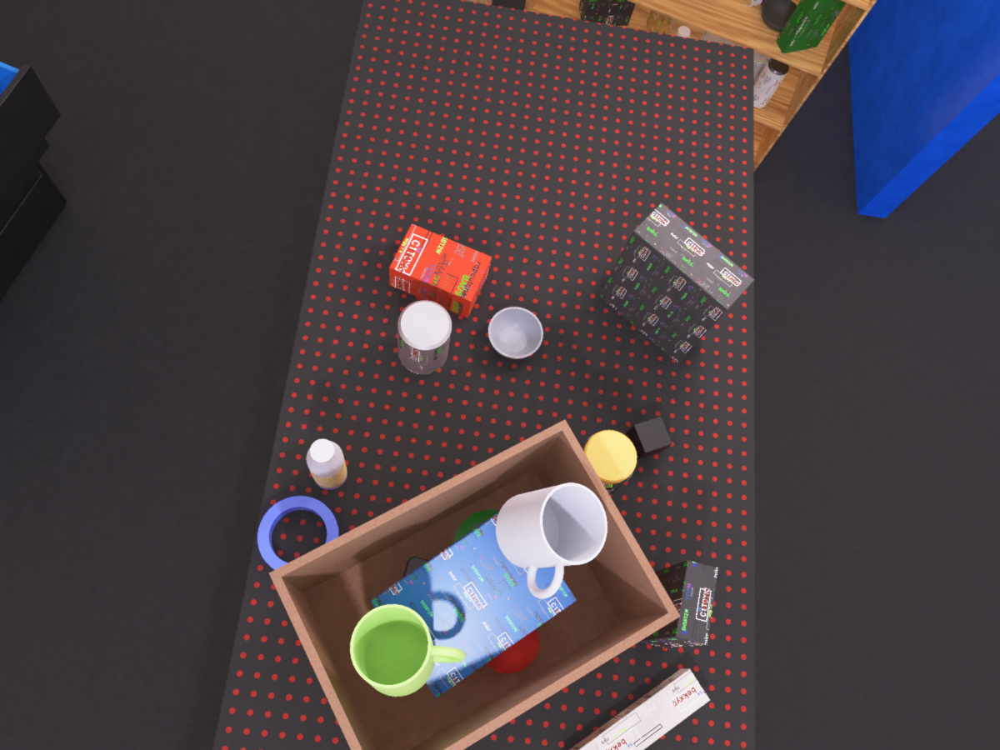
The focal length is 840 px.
Input: Identify whichever of the box at (690, 604) and the cube at (649, 437) lies farther from the camera.
Output: cube
Input: Tell me the distance between the camera and the bottle at (327, 464). I need it in centimeters. Just the number.
Output: 106.3
Input: Tell me the distance from the viewpoint to the mug at (562, 529). I need it in centimeters. Just the number.
Output: 101.7
Input: Which has the larger depth value, the spot at (662, 252) or the spot at (922, 662)?
Output: spot at (922, 662)
Input: Which would the camera see as farther away: the spot at (512, 508) or the spot at (34, 617)?
Output: spot at (34, 617)
Input: Need the closer of the spot at (668, 697) and the spot at (23, 584) to the camera.
Output: spot at (668, 697)
Input: Please determine how far apart the mug at (562, 529) and the box at (690, 604) are. I need it in centimeters. Just the number.
Output: 17.5
